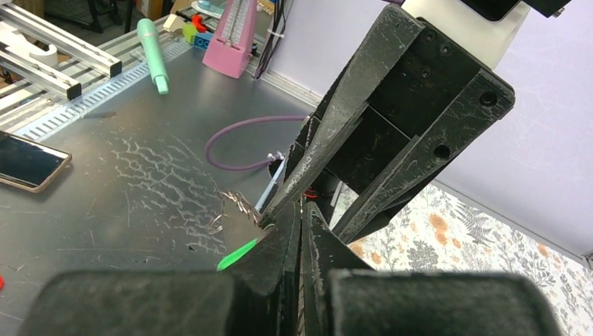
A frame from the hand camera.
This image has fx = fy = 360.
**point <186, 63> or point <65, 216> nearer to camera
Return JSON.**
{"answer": "point <65, 216>"}

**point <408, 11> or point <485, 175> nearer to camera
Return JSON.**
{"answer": "point <408, 11>"}

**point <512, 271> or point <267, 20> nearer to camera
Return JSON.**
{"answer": "point <512, 271>"}

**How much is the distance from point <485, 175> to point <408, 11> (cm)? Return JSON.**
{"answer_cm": 85}

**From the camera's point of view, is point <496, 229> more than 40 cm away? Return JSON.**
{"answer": true}

